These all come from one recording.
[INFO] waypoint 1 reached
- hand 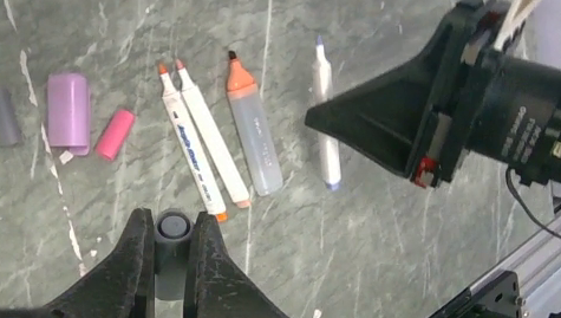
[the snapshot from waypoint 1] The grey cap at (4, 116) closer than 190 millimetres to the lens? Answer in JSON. {"estimate": false}
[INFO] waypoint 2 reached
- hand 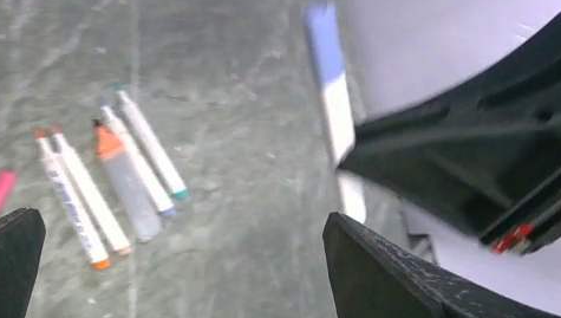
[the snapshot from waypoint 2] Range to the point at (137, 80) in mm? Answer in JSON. {"estimate_mm": 427}
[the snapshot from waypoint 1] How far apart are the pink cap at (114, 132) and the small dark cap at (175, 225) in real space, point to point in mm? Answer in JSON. {"estimate_mm": 180}
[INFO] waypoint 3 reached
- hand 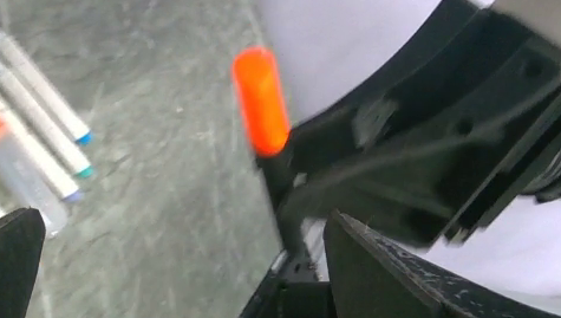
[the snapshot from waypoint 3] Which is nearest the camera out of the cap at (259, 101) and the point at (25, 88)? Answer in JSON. {"estimate": "cap at (259, 101)"}
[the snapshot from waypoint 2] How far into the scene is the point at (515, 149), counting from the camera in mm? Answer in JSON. {"estimate_mm": 238}
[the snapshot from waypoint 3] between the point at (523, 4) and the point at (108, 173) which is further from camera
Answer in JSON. {"estimate": "point at (108, 173)"}
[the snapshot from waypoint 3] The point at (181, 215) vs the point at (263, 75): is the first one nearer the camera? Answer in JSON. {"estimate": false}
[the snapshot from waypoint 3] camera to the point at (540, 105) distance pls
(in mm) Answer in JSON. {"estimate_mm": 205}
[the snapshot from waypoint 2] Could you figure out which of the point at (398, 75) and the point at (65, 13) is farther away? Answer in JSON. {"estimate": "point at (398, 75)"}
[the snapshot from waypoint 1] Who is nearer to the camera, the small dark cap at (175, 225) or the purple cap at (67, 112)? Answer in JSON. {"estimate": "small dark cap"}
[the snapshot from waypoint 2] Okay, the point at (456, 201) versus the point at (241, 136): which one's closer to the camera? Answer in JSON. {"estimate": "point at (456, 201)"}
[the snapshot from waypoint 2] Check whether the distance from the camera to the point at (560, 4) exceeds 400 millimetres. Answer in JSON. {"estimate": true}
